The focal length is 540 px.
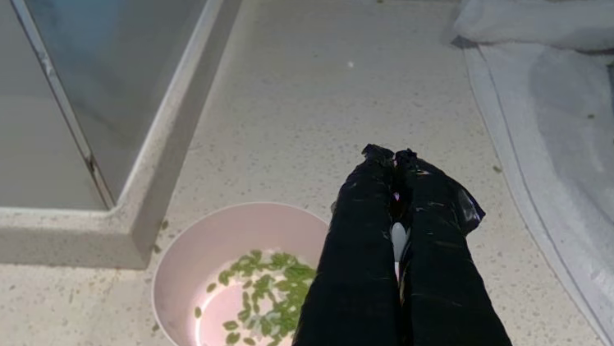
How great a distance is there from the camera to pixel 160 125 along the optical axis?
42.1cm

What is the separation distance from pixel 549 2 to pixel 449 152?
0.24 metres

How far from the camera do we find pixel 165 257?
32.5 centimetres

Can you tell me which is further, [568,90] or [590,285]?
[568,90]

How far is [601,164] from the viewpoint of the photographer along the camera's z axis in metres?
0.43

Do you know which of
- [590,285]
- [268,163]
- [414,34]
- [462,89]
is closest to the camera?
[590,285]

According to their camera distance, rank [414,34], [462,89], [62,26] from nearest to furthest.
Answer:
[62,26] < [462,89] < [414,34]

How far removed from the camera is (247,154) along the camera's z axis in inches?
18.02

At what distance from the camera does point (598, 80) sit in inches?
19.92

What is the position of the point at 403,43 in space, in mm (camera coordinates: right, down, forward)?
(104, -137, 578)

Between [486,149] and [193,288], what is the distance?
0.27m

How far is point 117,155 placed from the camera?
36.3 cm

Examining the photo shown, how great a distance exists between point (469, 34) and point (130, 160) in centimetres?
36.2

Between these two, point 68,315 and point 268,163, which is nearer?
point 68,315

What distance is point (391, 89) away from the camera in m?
0.52

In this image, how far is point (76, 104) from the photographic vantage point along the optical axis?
0.31 m

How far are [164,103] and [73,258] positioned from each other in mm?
141

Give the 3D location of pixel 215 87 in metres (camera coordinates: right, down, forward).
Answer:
(-0.087, -0.080, 0.529)

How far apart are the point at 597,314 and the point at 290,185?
0.24 metres

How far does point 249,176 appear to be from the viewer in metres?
0.44

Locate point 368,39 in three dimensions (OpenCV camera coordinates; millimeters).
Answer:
(68, -143, 587)

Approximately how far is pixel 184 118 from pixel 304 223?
16.5cm
